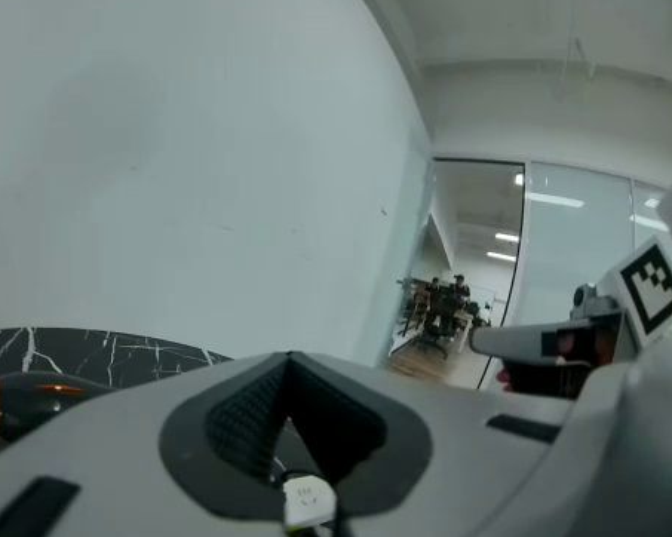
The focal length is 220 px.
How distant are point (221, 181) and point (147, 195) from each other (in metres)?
0.197

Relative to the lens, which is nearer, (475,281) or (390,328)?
(390,328)

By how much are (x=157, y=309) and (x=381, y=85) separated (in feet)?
5.066

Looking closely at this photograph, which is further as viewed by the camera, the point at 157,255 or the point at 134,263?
the point at 157,255

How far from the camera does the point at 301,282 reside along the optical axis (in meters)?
0.885

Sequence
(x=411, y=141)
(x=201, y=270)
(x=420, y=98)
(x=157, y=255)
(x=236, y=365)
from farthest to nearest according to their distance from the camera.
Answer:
(x=420, y=98) → (x=411, y=141) → (x=201, y=270) → (x=157, y=255) → (x=236, y=365)

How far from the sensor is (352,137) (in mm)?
958

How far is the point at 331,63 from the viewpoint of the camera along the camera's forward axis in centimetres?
73.1

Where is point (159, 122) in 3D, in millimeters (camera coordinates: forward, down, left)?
(327, -322, 371)

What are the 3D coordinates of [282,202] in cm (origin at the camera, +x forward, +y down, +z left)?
(70.3, -21.9, 17.2)

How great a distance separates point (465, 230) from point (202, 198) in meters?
5.252

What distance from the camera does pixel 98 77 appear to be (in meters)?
0.183

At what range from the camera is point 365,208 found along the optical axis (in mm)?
1192

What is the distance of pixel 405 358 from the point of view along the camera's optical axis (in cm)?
303.0

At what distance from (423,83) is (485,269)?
3.692 metres

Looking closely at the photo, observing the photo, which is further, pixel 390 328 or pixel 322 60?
pixel 390 328

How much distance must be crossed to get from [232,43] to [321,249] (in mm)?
796

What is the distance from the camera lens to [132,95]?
258 millimetres

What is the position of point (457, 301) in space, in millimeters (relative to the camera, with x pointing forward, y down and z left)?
(3785, 582, -2085)

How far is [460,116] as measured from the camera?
188.5 centimetres

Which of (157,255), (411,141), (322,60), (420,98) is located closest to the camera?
(157,255)

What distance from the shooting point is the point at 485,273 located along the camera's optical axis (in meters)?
4.371

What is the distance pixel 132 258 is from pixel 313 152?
0.696 metres
